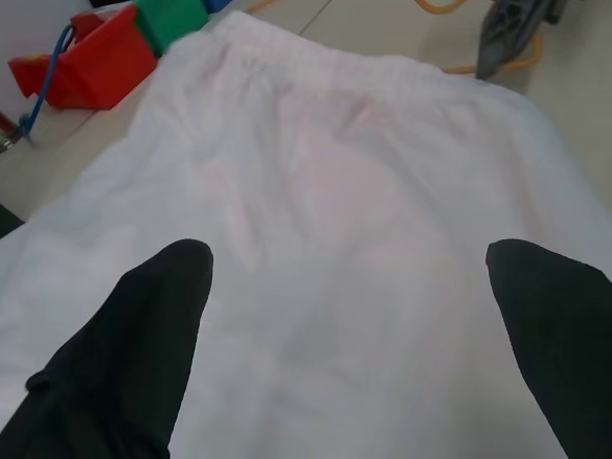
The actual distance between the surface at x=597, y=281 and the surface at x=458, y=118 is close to 19.0 cm.
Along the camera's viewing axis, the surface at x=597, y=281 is 7.2 cm out.
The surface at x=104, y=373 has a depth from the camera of 6.1 cm.
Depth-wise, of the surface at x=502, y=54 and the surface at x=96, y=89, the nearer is the surface at x=502, y=54.
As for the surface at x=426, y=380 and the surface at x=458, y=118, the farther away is the surface at x=458, y=118.
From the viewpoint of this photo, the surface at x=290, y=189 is 23.6 cm away.
